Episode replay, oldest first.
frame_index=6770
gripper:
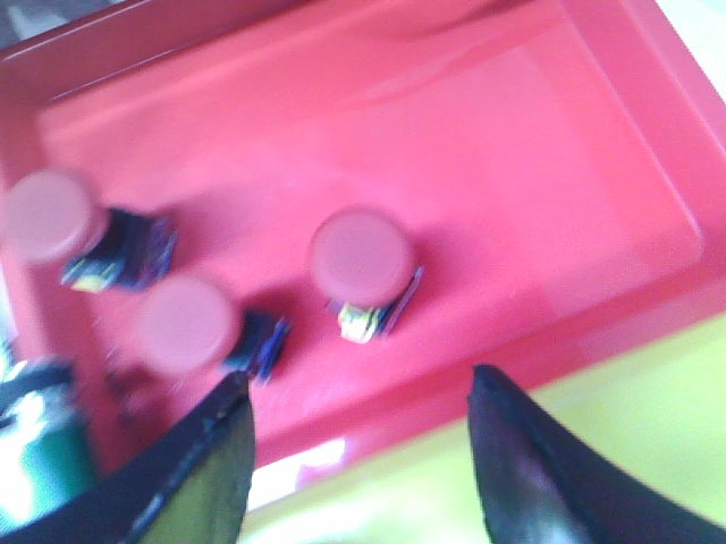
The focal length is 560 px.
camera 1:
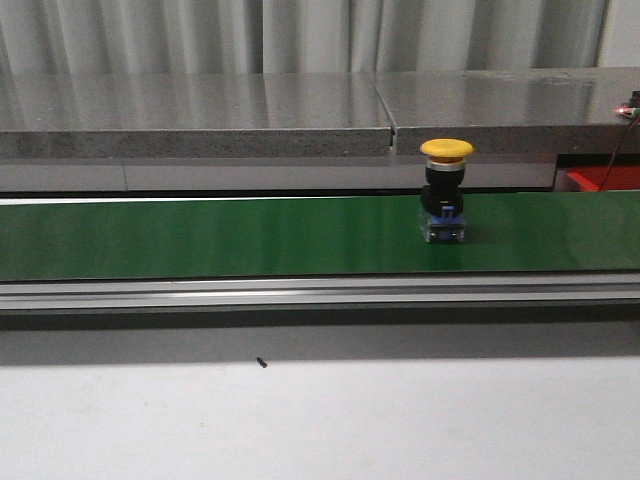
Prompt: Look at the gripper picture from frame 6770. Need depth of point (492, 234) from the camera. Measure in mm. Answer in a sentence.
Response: From the look of it, point (492, 234) is 273mm from the camera.

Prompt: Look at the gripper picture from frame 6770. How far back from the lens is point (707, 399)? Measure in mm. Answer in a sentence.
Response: The camera sees point (707, 399) at a depth of 247mm.

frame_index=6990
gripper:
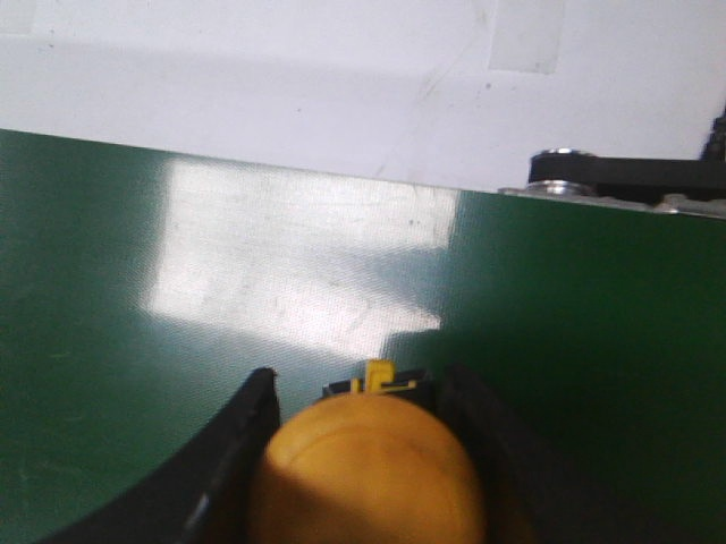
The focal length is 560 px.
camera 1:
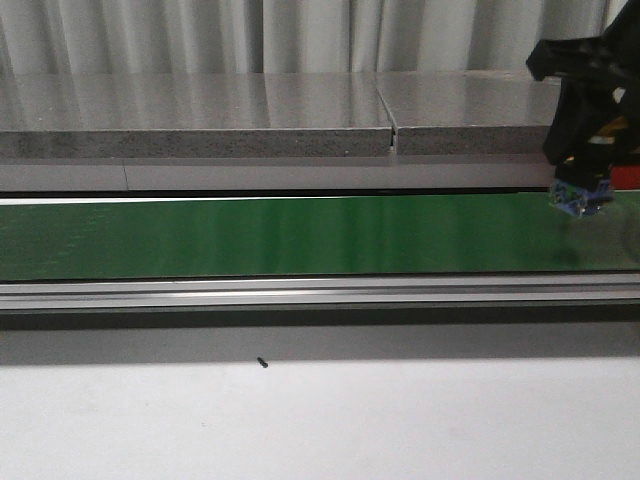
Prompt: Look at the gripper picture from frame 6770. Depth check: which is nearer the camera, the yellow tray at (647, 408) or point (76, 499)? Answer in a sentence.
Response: Of point (76, 499) and the yellow tray at (647, 408), the one nearer the lens is point (76, 499).

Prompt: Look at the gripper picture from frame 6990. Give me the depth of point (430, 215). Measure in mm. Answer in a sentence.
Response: The photo places point (430, 215) at a depth of 188mm.

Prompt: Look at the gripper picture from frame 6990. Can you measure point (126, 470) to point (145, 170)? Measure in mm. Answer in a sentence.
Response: The estimated distance from point (145, 170) to point (126, 470) is 105mm.

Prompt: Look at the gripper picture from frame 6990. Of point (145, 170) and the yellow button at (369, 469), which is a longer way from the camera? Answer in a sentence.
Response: Of point (145, 170) and the yellow button at (369, 469), the one with the larger depth is point (145, 170).

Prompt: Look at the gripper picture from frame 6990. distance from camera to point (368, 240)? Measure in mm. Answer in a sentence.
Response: The photo places point (368, 240) at a depth of 189mm.

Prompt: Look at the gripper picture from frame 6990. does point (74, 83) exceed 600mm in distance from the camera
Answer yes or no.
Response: No

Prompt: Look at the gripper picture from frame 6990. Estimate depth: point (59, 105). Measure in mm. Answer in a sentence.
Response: Looking through the camera, point (59, 105) is about 304mm away.

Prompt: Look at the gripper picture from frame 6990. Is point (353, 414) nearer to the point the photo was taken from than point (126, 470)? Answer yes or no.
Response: Yes

